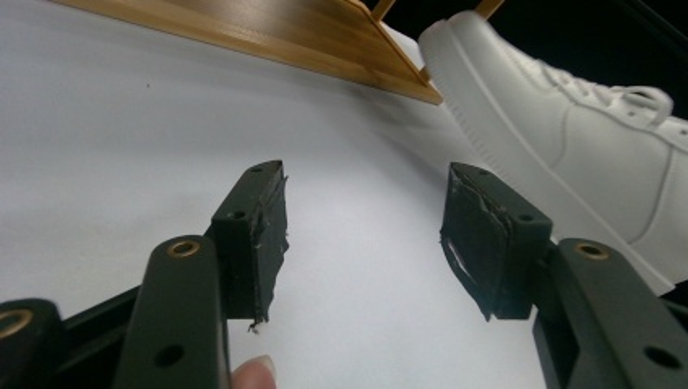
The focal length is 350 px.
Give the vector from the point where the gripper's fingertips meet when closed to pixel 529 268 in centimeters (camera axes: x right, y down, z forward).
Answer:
(3.7, 2.1, -2.9)

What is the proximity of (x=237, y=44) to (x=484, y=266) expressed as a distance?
23.8 centimetres

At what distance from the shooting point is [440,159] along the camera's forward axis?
37.4cm

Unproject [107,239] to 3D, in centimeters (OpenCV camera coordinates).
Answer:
(-8.4, 1.6, 12.5)

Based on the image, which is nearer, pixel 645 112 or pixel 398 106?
pixel 645 112

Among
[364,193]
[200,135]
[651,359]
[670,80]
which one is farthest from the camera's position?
[670,80]

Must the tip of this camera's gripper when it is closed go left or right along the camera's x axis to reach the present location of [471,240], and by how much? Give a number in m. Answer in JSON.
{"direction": "right", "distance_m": 0.029}

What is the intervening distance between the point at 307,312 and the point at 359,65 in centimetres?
28.3

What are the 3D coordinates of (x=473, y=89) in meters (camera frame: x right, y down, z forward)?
(0.104, -0.085, 0.283)

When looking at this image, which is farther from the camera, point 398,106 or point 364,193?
point 398,106

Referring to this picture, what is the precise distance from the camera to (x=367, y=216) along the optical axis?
0.229m

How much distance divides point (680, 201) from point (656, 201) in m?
0.014

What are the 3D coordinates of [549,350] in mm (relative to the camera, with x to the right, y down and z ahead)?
(42, 32, 71)

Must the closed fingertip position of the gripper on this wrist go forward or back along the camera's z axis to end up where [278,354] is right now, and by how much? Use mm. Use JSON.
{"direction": "forward", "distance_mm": 29}

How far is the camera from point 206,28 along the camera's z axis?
9.27 inches

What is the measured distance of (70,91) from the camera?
6.01 inches

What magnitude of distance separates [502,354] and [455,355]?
1.94 inches

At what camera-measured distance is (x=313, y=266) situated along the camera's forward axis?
0.175 m

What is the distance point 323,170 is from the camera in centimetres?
23.1

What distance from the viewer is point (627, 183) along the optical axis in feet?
0.826

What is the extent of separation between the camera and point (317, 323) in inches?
6.15

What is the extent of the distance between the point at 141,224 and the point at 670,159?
326mm

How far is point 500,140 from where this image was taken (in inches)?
10.89

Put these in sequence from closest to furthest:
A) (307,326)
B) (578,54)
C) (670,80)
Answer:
1. (307,326)
2. (670,80)
3. (578,54)

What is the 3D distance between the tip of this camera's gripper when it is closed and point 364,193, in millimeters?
136

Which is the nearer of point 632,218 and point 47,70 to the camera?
point 47,70

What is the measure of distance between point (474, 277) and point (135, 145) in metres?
0.149
